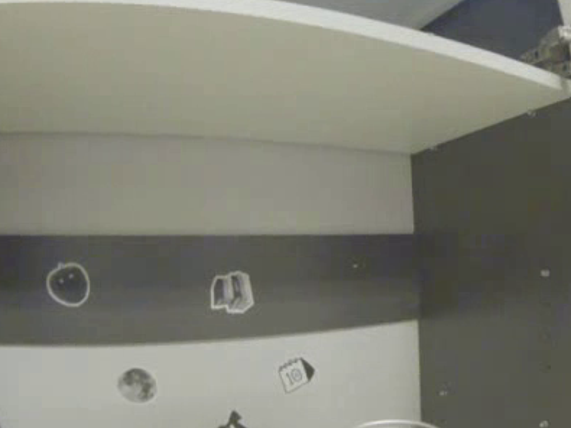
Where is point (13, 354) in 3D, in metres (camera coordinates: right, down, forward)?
(-0.281, 0.150, 0.386)

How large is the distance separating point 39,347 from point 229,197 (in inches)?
10.53

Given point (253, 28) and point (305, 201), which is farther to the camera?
point (305, 201)

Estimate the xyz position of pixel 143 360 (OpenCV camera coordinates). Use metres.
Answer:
(-0.148, 0.162, 0.430)

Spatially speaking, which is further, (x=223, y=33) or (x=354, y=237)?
(x=354, y=237)

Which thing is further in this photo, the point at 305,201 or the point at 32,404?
the point at 305,201

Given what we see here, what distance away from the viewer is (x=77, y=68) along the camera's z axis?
297 mm

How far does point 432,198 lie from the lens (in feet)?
1.71

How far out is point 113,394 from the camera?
0.41 metres

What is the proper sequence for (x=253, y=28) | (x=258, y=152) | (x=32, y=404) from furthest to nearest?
(x=258, y=152) → (x=32, y=404) → (x=253, y=28)

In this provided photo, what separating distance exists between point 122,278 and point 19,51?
26.5 centimetres

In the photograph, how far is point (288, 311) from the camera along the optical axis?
488 millimetres

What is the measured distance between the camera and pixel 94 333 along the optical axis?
0.42 meters

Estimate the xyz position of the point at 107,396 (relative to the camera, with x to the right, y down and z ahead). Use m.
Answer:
(-0.189, 0.202, 0.411)

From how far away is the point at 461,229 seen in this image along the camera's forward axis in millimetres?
468

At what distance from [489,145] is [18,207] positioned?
482 mm

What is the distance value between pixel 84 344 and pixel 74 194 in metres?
0.17

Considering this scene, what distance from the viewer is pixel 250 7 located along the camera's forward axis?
245 mm

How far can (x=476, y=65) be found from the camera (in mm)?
295

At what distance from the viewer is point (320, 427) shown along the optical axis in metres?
0.48

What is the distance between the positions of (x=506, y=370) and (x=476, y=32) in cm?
40.4

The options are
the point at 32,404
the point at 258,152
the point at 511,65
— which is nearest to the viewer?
the point at 511,65

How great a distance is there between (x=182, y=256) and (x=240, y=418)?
203 millimetres
